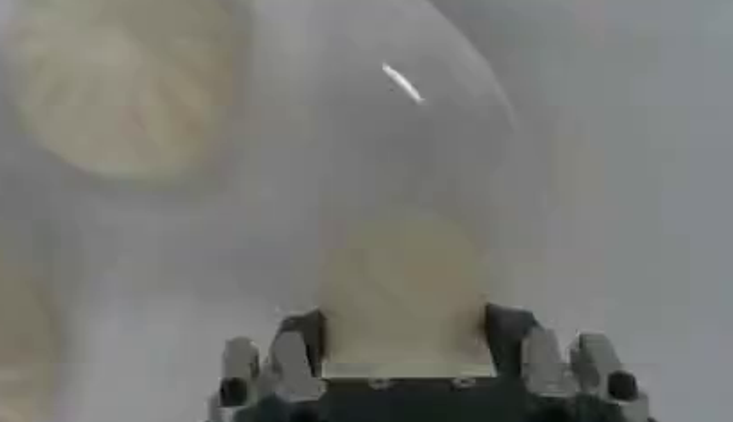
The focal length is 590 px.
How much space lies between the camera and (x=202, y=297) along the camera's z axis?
9.13 inches

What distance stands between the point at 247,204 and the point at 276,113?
3.9cm

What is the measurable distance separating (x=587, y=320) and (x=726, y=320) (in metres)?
0.088

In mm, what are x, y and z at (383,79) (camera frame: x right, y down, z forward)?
(7, -56, 248)

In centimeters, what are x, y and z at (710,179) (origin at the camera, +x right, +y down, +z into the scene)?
(18.4, -1.7, 30.5)

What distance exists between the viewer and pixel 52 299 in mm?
217

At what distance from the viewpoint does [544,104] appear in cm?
27.9

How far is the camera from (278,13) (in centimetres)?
23.4

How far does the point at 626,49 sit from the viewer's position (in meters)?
0.294

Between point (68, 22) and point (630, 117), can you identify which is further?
point (630, 117)

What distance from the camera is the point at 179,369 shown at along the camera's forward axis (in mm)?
229

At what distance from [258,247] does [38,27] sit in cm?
11.4

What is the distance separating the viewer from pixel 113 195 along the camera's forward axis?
0.224m

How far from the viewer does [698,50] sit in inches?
12.06

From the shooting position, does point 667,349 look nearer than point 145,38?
No

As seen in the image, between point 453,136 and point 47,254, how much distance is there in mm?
168

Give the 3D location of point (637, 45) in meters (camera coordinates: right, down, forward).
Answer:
(0.141, -0.086, 0.295)

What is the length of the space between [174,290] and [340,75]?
10.9cm

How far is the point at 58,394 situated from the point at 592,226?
24.1 centimetres

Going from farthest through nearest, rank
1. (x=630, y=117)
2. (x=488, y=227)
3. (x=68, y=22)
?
(x=630, y=117), (x=488, y=227), (x=68, y=22)

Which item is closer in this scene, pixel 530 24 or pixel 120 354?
pixel 120 354

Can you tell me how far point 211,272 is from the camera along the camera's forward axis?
0.765 ft

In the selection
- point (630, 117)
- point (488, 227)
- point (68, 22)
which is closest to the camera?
point (68, 22)
